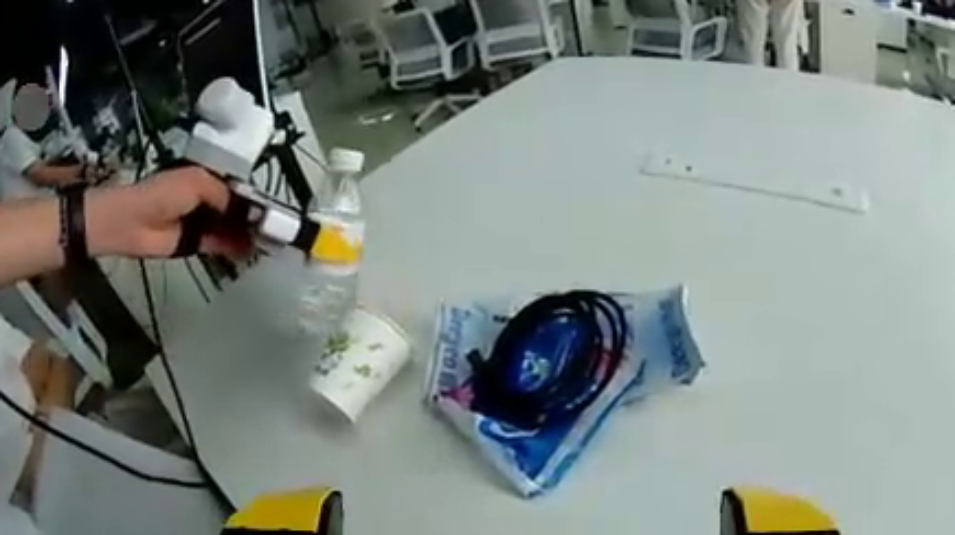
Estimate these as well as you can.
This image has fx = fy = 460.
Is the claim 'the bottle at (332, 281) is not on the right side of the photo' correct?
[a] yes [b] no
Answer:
a
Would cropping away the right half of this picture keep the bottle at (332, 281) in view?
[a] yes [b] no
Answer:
a
